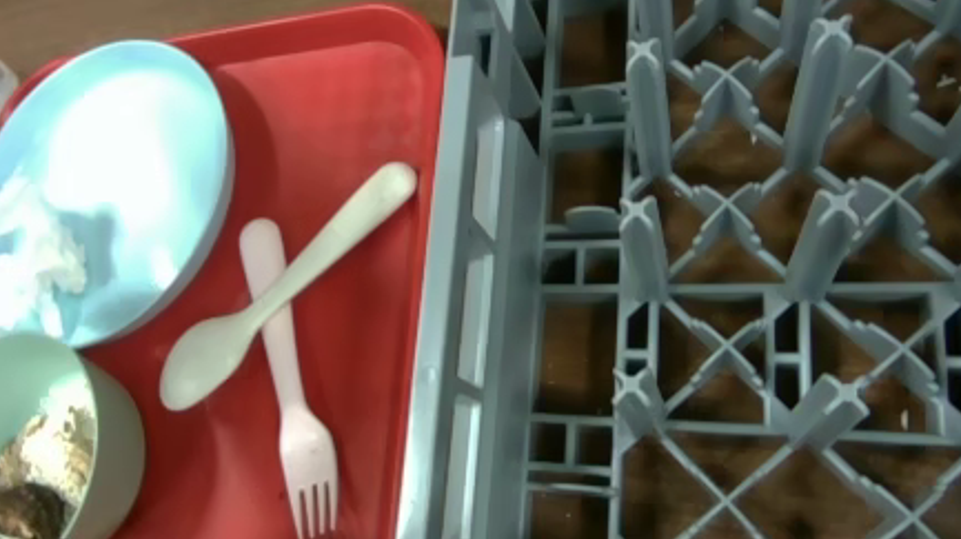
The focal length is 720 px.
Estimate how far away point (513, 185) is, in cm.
26.8
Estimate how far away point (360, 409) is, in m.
0.32
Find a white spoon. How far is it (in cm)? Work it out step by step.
Location: (209, 349)
Edge pixels: (162, 399), (399, 165)
Size in pixels = √((399 − 162)² + (399 − 165)²) = 333 px
True size ≈ 15.3 cm
Depth = focal length × true size ÷ size in pixels = 720 × 15.3 ÷ 333 = 33.1 cm
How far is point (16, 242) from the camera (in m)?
0.41
